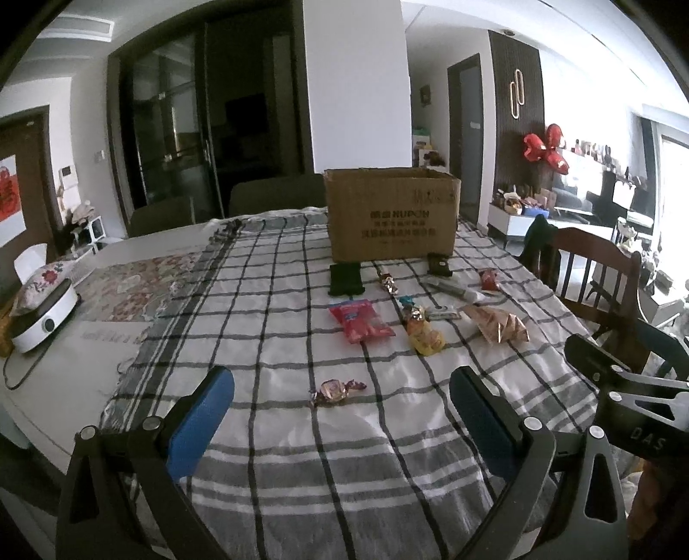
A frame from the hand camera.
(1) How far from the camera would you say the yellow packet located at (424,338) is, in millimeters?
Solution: 278 mm or so.
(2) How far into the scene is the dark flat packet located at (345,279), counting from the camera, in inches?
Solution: I'd estimate 16.0 in.
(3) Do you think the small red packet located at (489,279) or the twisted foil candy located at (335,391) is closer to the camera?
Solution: The twisted foil candy, I think.
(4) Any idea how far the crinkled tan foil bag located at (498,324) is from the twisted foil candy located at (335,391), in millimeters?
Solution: 189 mm or so.
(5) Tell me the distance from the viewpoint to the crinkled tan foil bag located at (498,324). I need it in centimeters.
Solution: Roughly 25.6 cm.
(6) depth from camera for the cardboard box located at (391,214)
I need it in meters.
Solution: Roughly 0.423 m from the viewpoint.
